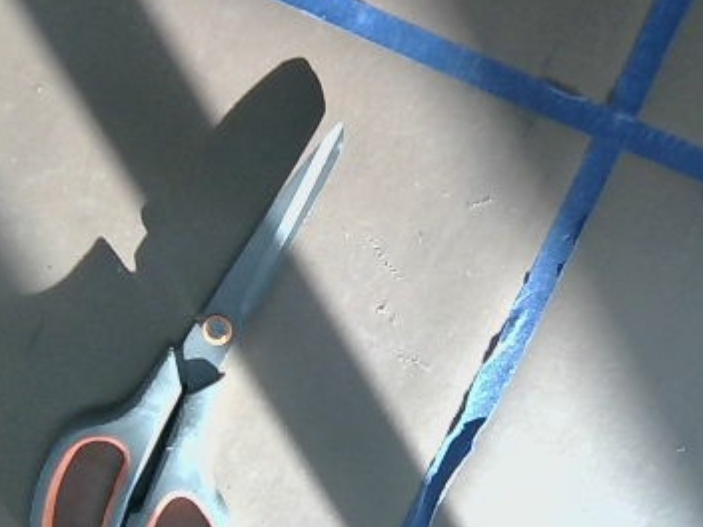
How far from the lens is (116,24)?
1.003 ft

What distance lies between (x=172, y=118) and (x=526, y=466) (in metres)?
0.172

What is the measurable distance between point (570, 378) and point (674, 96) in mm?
99

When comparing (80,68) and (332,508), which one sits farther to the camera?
(332,508)

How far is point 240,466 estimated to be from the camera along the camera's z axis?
0.334 metres

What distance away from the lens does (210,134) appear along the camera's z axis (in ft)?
1.023

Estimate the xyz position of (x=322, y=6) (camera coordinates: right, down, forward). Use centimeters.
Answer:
(-0.9, -8.1, 30.2)

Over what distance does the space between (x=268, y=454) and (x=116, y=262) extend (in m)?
0.086

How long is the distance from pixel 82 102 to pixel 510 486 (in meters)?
0.199

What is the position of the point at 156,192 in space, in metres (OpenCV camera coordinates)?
(-0.065, -0.024, 0.316)

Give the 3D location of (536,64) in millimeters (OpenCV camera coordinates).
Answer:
(59, -63, 304)

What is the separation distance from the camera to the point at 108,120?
1.024ft

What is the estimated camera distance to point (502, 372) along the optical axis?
324mm

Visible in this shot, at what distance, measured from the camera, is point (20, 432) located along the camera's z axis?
33.5 cm

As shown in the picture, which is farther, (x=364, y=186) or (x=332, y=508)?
(x=332, y=508)

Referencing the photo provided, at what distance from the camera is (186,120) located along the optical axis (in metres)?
0.311

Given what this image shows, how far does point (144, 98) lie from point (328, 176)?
65 millimetres

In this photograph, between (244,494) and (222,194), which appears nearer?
(222,194)

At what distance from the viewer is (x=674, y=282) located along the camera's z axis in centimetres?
31.7

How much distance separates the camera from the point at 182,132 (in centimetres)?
31.2

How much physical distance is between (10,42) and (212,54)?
6.6 cm
